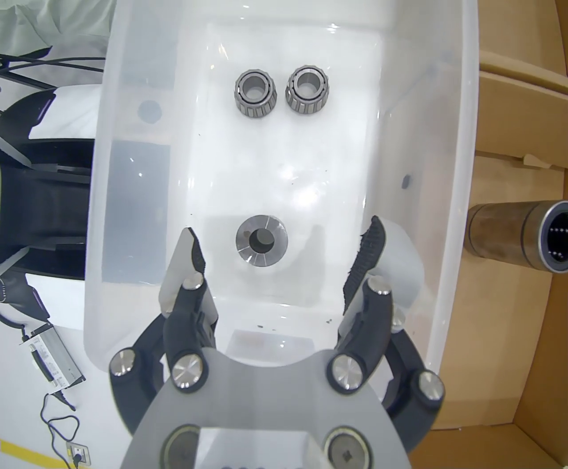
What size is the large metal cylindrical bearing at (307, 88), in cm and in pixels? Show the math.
Physical size: about 3.9 cm
Opposite edges: (307, 65), (307, 113)
Apparent size = 113 - 65 = 48 px
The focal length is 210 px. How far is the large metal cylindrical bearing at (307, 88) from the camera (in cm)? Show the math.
Distance = focal length * physical size / apparent size = 210 * 3.9 / 48 = 17.1 cm
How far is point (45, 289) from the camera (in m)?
0.439
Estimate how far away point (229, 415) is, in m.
0.051
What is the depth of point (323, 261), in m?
0.205
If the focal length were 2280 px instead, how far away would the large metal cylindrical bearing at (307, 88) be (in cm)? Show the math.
Distance = focal length * physical size / apparent size = 2280 * 3.9 / 48 = 185.2 cm
